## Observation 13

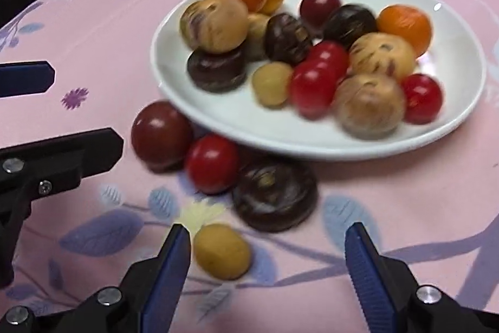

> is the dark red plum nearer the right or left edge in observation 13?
left
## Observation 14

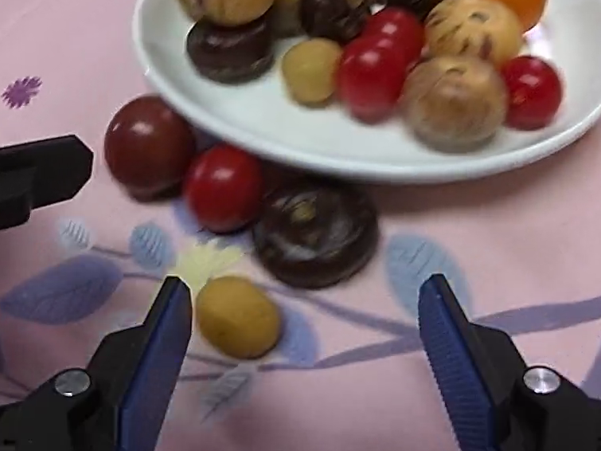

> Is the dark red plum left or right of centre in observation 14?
left
